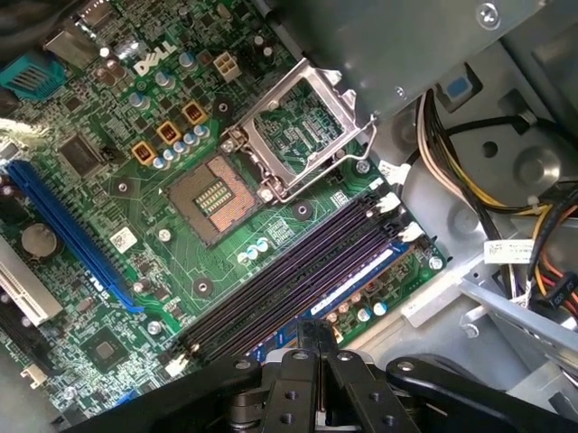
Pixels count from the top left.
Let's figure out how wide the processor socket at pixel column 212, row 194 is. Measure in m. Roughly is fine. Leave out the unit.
0.04

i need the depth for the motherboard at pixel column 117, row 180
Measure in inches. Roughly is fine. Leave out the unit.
8

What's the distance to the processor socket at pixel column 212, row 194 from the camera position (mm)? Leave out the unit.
210

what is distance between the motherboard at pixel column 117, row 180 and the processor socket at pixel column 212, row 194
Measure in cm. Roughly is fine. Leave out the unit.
6

